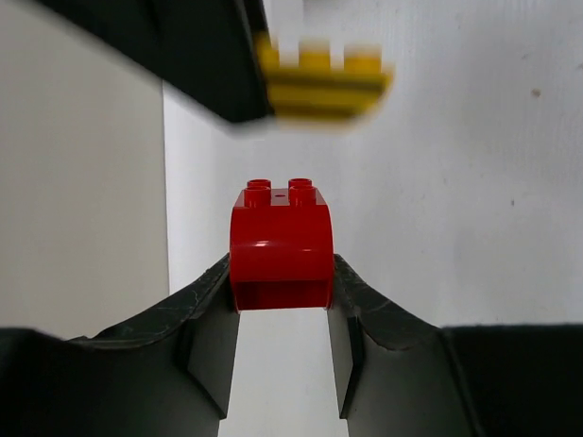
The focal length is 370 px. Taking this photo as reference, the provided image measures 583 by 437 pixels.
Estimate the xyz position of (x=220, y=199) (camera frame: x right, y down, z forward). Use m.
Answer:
(-0.090, -0.024, 0.472)

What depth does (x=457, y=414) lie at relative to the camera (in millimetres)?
35

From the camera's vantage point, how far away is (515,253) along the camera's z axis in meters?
0.24

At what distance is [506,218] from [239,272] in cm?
20.9

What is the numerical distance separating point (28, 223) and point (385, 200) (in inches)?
16.50

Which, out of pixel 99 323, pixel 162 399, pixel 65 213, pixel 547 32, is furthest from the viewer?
pixel 99 323

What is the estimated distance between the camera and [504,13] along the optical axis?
0.24 metres

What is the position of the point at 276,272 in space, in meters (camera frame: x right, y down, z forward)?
(-0.005, 0.017, 0.114)

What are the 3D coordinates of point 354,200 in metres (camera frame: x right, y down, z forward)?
(0.057, -0.016, 0.331)

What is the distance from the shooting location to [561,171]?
0.729 feet

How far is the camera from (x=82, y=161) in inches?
19.01

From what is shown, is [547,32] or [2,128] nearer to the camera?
[547,32]

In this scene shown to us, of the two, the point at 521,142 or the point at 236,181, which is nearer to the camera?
the point at 521,142

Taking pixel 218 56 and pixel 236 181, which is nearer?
pixel 218 56

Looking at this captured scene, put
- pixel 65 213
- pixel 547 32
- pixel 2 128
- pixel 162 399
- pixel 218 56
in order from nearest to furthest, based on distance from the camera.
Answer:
pixel 162 399 < pixel 218 56 < pixel 547 32 < pixel 2 128 < pixel 65 213

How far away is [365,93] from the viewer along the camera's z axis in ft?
0.38

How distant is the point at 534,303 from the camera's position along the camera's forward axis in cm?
23.7

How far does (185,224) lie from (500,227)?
0.41 metres

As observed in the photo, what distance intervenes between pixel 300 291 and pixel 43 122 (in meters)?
0.47

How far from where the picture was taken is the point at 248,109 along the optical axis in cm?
10.6

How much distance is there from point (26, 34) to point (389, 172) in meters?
0.44

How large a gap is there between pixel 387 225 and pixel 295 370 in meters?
0.20

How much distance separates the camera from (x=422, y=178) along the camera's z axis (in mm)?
284
